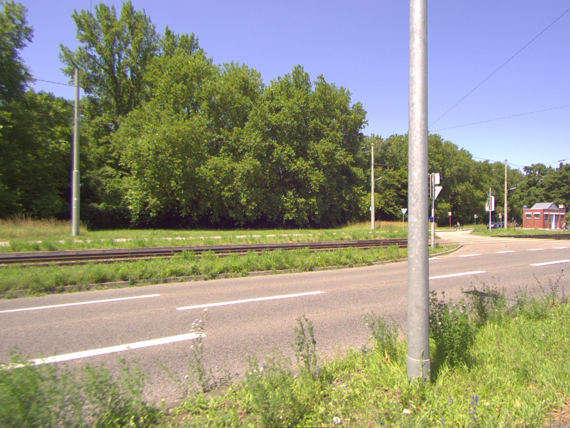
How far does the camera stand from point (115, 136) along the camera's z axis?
43107 mm

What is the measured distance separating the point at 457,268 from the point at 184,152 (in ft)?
102

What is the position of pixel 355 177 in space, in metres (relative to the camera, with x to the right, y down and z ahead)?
(11.15, -5.59, 55.07)

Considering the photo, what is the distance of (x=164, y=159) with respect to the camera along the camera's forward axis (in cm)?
3570

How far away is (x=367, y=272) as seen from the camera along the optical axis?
1000 cm

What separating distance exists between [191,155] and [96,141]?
1806cm

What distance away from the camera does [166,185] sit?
40773 millimetres

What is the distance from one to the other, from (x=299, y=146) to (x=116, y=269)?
3891cm

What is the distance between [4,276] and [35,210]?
3587 centimetres

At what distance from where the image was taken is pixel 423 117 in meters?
2.84

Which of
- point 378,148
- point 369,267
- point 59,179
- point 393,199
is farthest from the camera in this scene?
point 378,148

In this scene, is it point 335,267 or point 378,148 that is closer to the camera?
point 335,267

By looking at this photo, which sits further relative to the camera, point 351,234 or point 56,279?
point 351,234

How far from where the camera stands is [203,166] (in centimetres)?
3645

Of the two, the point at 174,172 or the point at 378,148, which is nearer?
the point at 174,172

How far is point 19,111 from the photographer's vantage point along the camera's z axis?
31.3 meters

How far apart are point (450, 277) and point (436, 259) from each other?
4680 millimetres

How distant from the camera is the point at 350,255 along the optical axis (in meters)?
12.8

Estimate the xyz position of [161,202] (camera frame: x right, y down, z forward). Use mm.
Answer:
(-13780, -1242, 40042)

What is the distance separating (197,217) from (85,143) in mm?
15487

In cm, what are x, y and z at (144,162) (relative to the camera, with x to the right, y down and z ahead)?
(-1482, -527, 3795)

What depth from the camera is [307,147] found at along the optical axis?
45.0m

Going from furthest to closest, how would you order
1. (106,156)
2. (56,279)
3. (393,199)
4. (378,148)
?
(378,148)
(393,199)
(106,156)
(56,279)
